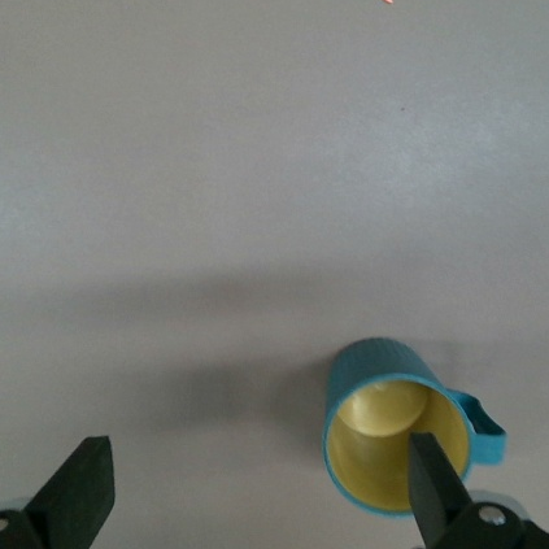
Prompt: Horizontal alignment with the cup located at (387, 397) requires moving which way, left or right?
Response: Right

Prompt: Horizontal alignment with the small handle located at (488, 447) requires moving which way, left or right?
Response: Right

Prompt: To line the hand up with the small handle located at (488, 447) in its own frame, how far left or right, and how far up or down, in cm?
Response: 12.0 centimeters to the right, then 5.7 centimeters down

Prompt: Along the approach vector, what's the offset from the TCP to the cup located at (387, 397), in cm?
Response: 18.6 centimeters

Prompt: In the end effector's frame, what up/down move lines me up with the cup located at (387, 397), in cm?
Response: 6.0 centimeters down

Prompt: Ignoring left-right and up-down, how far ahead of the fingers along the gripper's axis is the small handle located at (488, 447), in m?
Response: 0.107 meters

